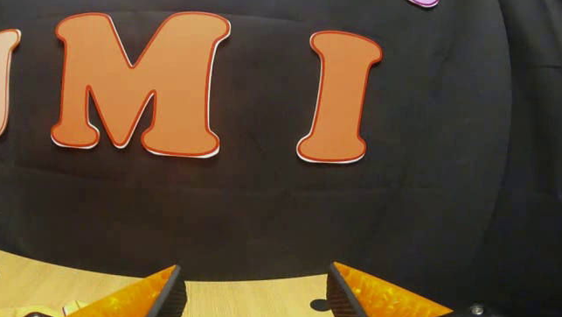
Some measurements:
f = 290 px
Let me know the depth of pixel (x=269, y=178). Approximately 57.0 cm.
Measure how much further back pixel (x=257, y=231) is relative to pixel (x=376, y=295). Approximately 50.5 cm.
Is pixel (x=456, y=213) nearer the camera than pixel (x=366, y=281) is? No.
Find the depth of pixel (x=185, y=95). Approximately 48.0 cm.
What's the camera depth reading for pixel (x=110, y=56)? Approximately 42.3 cm.
